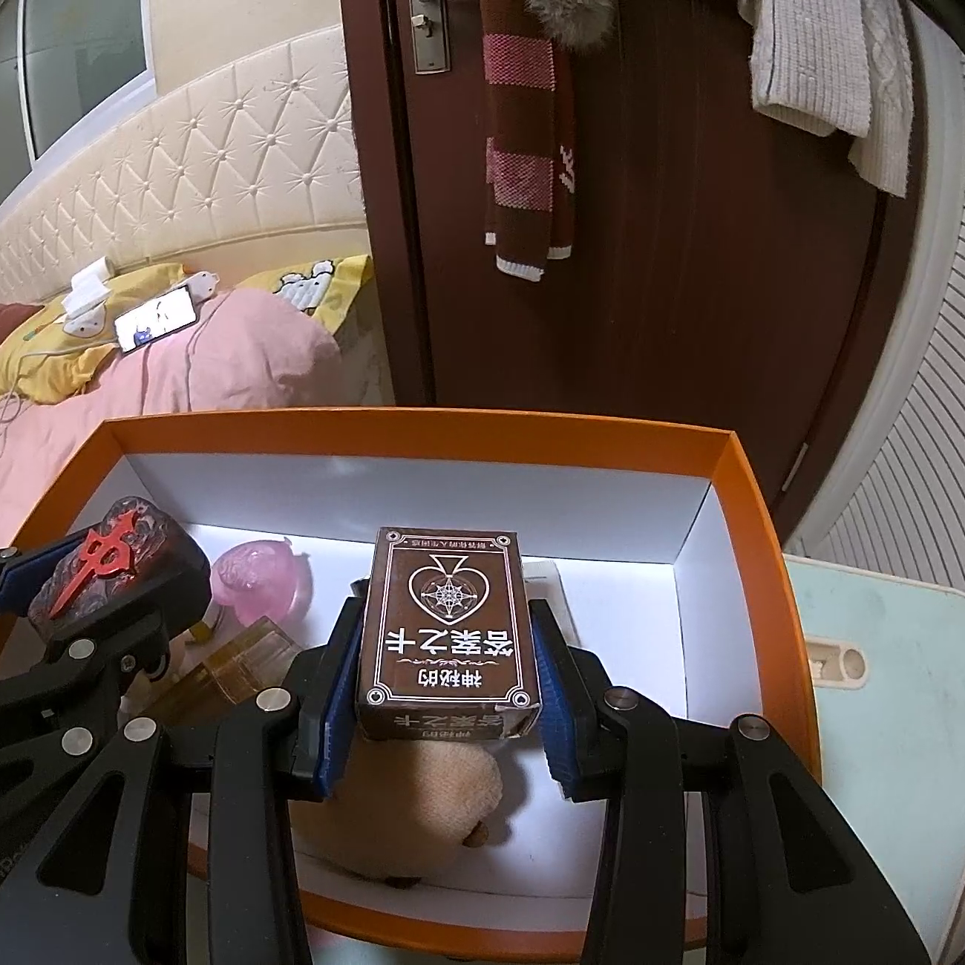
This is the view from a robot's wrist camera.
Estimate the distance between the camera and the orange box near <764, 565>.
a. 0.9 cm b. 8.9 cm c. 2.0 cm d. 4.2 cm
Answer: b
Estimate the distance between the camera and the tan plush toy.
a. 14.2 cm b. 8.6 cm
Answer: b
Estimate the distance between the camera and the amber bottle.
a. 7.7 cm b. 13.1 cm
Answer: b
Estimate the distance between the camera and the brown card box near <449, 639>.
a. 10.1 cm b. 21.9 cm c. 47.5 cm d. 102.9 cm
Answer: a
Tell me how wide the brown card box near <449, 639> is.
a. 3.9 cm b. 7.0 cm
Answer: a
